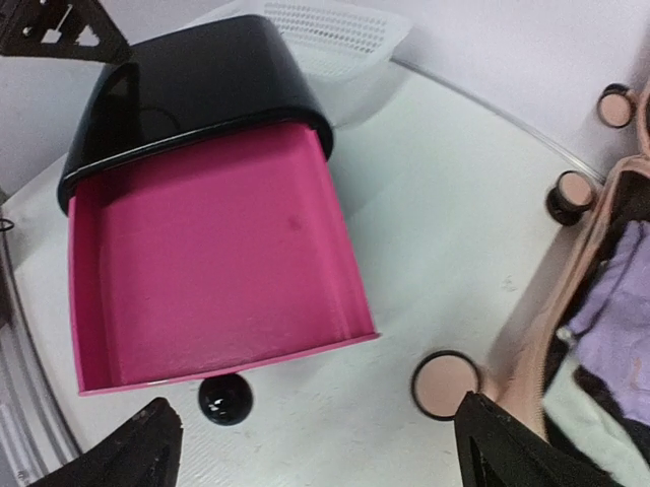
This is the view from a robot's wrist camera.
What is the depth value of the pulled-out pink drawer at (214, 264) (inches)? 8.3 inches
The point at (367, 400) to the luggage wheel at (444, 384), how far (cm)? 7.4 centimeters
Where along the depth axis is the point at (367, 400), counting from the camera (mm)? 274 millimeters
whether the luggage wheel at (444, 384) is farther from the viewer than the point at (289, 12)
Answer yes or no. no
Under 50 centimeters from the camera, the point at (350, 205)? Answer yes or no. yes
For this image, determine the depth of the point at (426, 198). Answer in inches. 15.3 inches
